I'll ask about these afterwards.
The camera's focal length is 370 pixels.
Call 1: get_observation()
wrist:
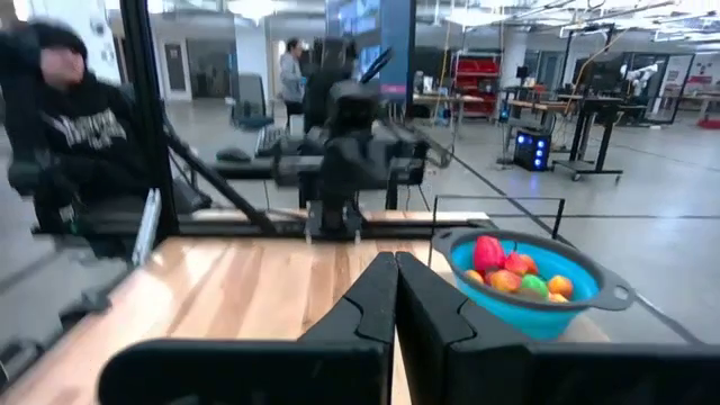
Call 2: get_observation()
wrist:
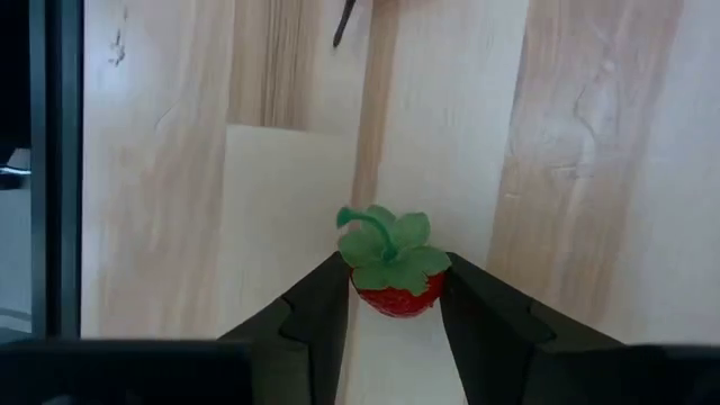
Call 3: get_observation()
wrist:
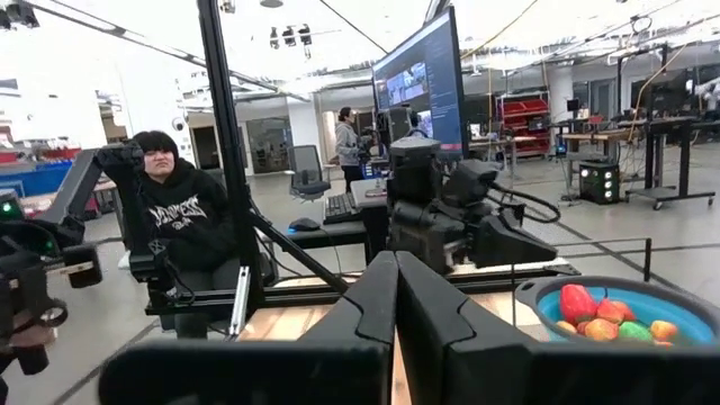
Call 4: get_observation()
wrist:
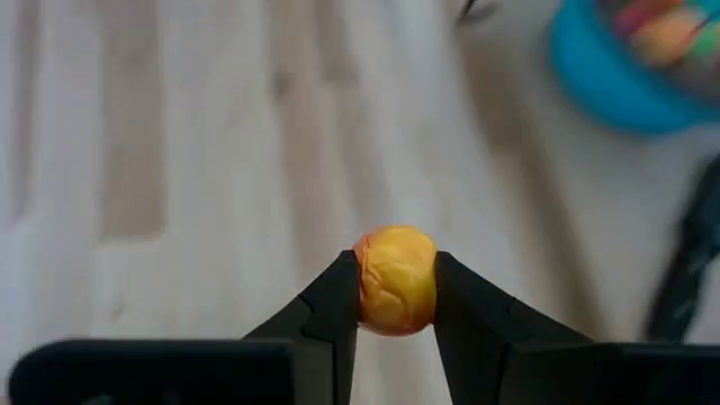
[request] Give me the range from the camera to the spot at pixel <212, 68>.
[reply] The camera is 309 millimetres from the spot at pixel <212, 68>.
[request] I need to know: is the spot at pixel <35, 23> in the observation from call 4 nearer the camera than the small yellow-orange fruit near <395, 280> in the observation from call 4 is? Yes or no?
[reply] no
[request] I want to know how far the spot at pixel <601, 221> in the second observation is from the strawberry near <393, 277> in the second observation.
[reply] Somewhere around 63 millimetres.
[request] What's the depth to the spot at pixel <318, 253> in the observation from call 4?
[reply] About 277 millimetres.
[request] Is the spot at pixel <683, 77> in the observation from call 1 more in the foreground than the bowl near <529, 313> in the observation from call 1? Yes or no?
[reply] no
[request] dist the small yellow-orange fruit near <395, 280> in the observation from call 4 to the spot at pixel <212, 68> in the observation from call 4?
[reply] roughly 289 millimetres
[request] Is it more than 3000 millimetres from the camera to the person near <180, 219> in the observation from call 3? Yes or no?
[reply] no
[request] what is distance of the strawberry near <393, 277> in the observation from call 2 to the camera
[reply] About 98 millimetres from the camera.
